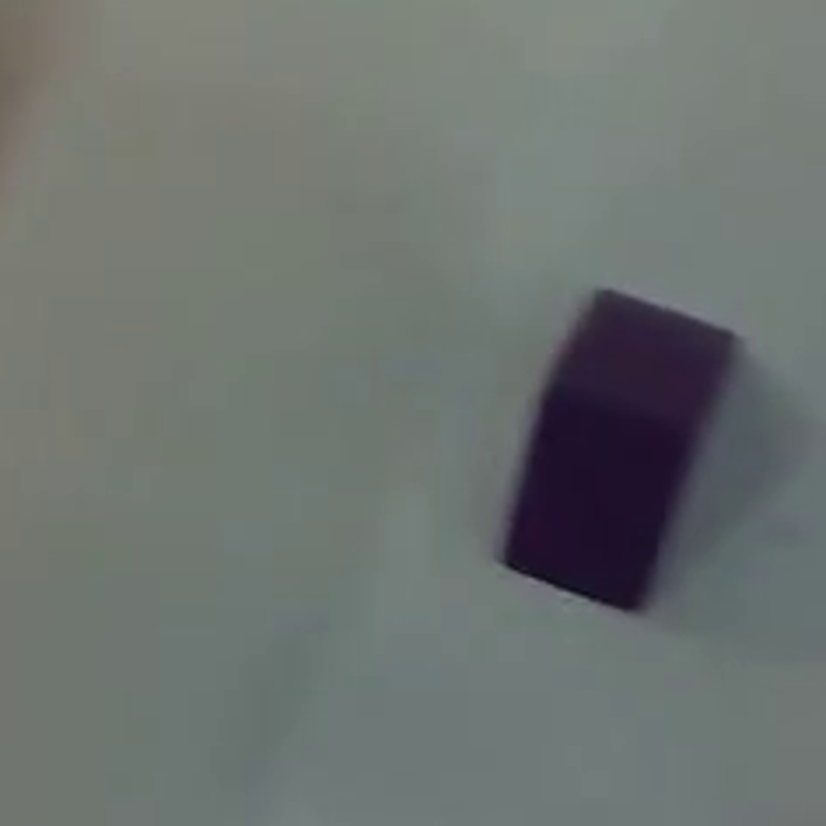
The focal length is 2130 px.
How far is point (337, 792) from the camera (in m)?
0.397
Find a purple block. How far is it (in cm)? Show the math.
Position in the image: (638, 372)
Opposite edges: (564, 585), (663, 309)
Span in the image = sqrt((663 - 564)^2 + (585 - 309)^2) = 293 px
Actual span: about 5.5 cm
Distance = focal length * actual span / span in the image = 2130 * 5.5 / 293 = 40.0 cm
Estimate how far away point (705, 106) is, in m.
0.418
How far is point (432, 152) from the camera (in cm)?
42.0
